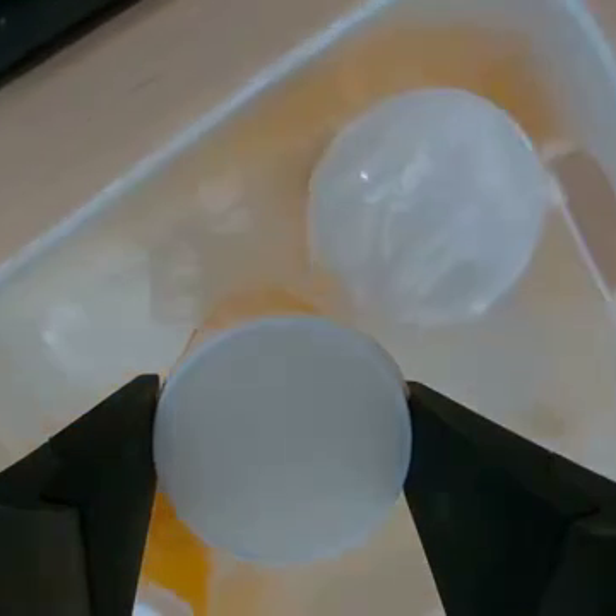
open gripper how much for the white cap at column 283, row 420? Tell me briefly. The white cap at column 283, row 420 has a width of 1.7 in.
